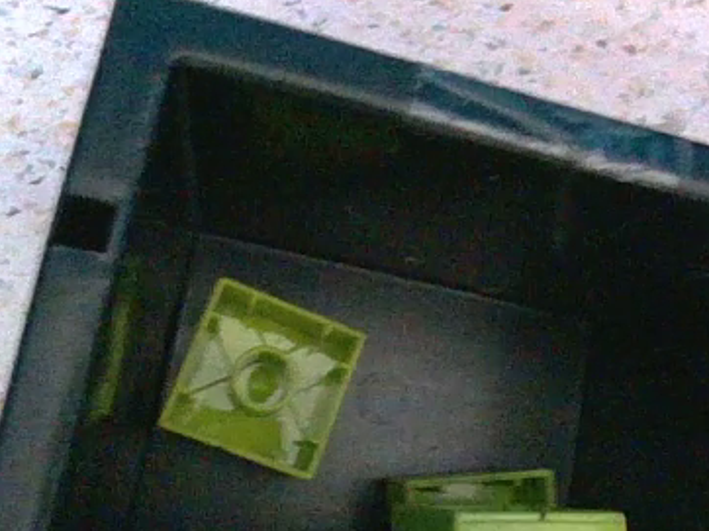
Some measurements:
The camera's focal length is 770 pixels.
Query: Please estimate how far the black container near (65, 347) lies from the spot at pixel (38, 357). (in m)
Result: 0.003
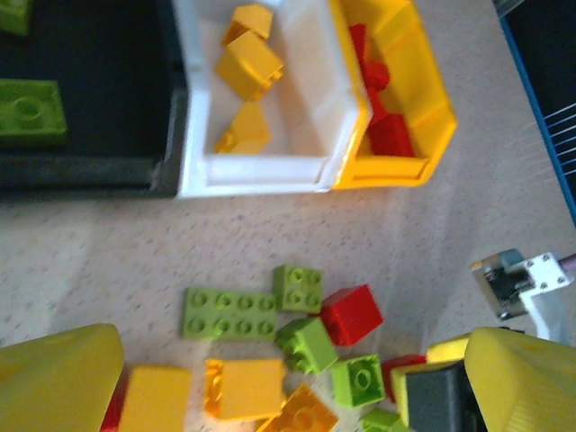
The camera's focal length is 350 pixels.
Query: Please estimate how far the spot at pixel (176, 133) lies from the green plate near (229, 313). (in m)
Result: 0.118
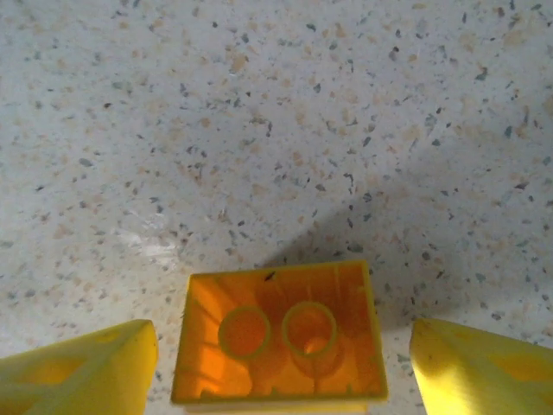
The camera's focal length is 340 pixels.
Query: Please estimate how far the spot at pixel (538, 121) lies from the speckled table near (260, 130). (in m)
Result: 0.077
